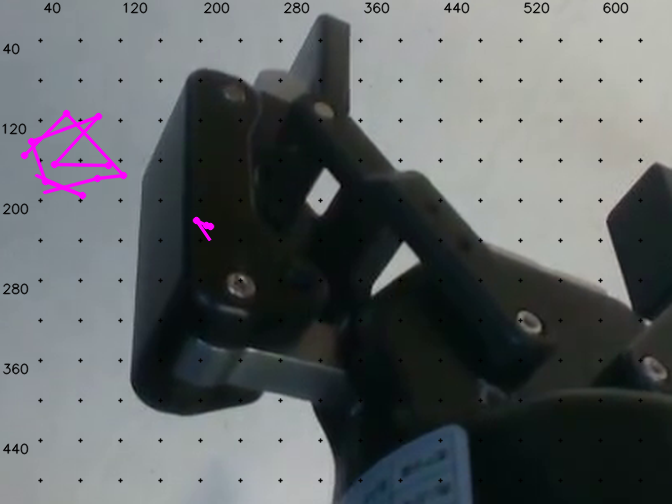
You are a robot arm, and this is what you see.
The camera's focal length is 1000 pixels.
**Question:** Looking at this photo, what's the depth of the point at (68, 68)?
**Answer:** I'd say 413 millimeters.

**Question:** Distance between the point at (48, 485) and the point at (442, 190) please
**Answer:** Just about 297 millimeters.

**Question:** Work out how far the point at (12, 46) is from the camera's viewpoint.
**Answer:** Roughly 406 millimeters from the viewpoint.

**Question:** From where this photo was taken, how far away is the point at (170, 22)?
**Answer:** Somewhere near 400 millimeters.

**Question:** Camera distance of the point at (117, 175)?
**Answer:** Estimated at 446 millimeters.

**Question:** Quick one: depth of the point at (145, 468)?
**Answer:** Maybe 573 millimeters.

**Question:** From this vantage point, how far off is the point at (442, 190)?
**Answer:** 454 millimeters or so.

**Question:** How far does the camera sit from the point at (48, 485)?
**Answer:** 581 millimeters.

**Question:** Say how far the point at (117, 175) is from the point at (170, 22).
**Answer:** ~80 millimeters

